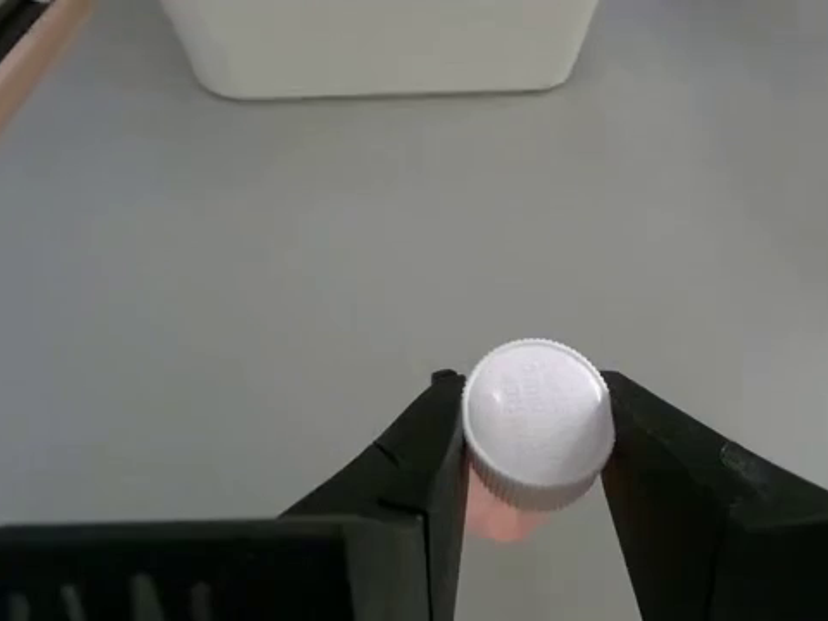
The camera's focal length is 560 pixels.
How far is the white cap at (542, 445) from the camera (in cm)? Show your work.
Actual size ≈ 2.8 cm
Edges: (525, 341), (553, 509)
Size in pixels = √((553 - 525)² + (509 - 341)²) = 170 px
Distance = focal length × actual size / size in pixels = 560 × 2.8 / 170 = 9.2 cm
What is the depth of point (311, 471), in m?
0.162
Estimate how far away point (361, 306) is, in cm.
19.4
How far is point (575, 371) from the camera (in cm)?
9.7
